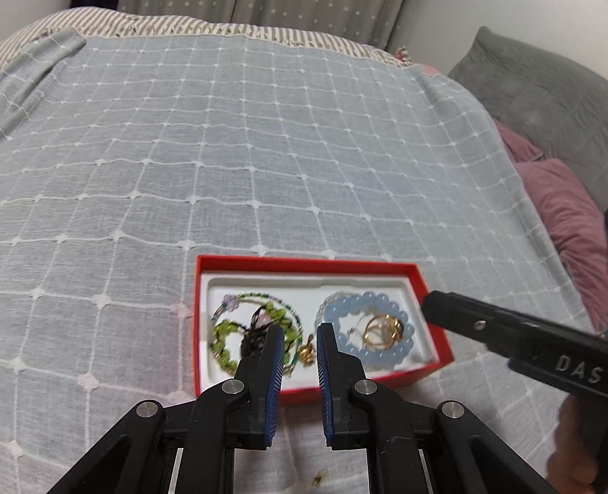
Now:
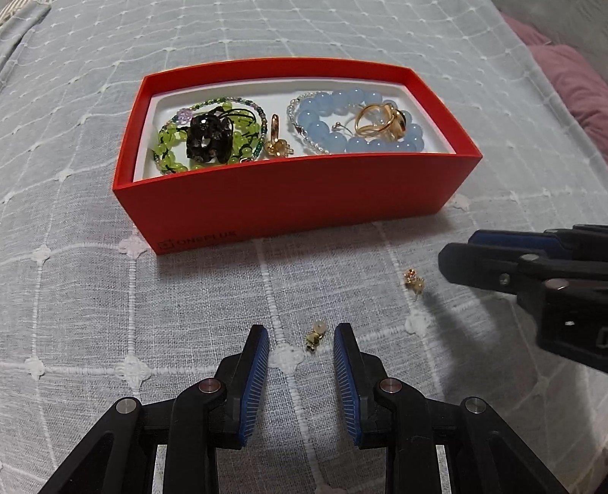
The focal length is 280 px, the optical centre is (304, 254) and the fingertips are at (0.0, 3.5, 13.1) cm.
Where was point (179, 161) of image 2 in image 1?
[234, 358]
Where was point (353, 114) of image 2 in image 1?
[364, 314]
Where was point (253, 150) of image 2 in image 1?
[291, 358]
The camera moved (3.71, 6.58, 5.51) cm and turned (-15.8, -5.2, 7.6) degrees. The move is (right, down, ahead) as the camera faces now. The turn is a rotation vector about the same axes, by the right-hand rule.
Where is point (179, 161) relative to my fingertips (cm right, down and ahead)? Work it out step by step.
Match in image 1: (234, 358)
Lens distortion: too large to triangulate
Depth ≈ 12.0 cm
Right of the camera ≈ -6.0 cm
Down from the camera ≈ -4.5 cm
From the fingertips = (right, down, depth) - fingertips = (-6.0, -4.5, 12.0) - (0.0, 3.5, 13.1) = (-6.0, -8.0, -1.1) cm
Would the fingertips close on that exact spot? no
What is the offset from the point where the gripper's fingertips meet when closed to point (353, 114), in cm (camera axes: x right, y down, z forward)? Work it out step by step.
Match in image 1: (364, 314)
Lens distortion: too large to triangulate
Depth ≈ 15.0 cm
Right of the camera ≈ 2.9 cm
Down from the camera ≈ -8.3 cm
From the fingertips = (right, down, depth) - fingertips = (2.9, -8.3, 15.0) - (0.0, 3.5, 13.1) = (2.9, -11.8, 1.9) cm
Would the fingertips close on that exact spot? no
